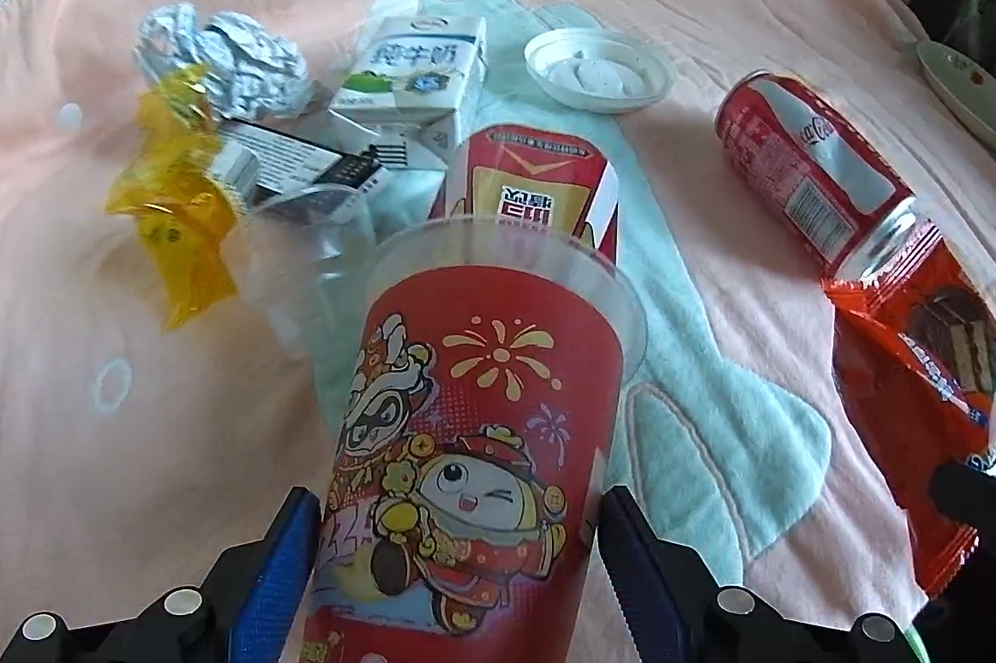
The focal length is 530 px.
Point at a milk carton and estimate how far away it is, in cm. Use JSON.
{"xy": [414, 74], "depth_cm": 23.9}
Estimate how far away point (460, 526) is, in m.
0.095
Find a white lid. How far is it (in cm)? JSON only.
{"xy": [598, 69], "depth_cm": 29.3}
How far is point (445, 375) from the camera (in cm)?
11.0
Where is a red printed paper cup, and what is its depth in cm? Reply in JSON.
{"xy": [474, 450], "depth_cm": 10.1}
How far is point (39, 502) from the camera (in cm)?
18.5
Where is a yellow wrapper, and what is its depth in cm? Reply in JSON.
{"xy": [183, 211], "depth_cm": 16.6}
